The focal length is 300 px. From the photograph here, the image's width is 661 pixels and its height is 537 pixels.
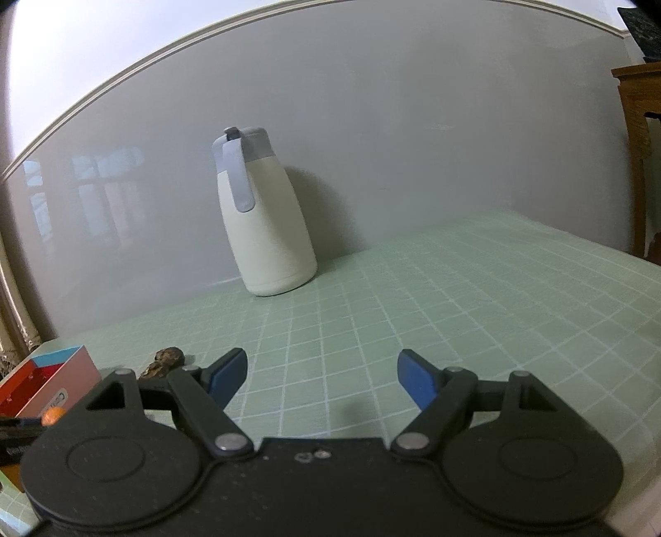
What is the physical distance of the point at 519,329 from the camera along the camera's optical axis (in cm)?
23.4

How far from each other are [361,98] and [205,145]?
319mm

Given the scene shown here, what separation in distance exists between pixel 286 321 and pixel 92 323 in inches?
25.44

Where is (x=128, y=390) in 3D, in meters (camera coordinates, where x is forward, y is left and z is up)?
(0.072, 0.057, -0.032)

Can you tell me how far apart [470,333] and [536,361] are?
0.243 feet

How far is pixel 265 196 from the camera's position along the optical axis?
442mm

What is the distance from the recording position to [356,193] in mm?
571

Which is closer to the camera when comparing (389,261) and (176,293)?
(389,261)

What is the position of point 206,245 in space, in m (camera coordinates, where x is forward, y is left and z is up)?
(0.602, 0.241, 0.074)

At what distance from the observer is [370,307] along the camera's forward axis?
14.52 inches

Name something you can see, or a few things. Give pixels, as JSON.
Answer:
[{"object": "box", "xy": [54, 380]}]

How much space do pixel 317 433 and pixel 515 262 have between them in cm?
33.5

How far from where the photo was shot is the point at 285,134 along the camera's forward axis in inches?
21.06

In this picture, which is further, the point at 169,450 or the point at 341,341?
the point at 341,341

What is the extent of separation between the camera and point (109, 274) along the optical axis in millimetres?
621

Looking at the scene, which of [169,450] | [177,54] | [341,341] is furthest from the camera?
[177,54]

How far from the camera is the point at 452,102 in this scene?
1.665 feet

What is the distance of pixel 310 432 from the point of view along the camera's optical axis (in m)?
0.203
